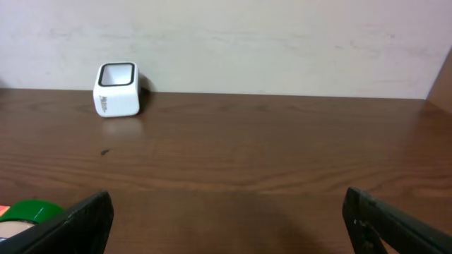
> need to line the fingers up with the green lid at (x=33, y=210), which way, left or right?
Left
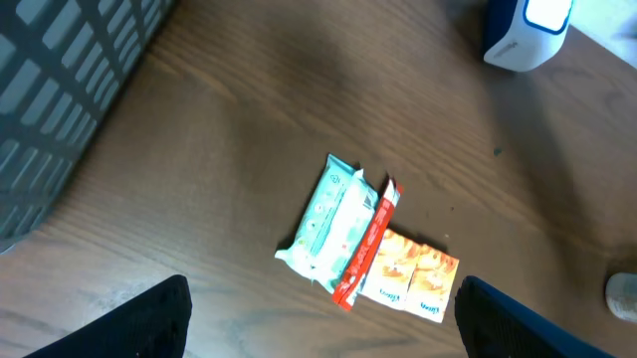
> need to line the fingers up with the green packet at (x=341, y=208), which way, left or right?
Right
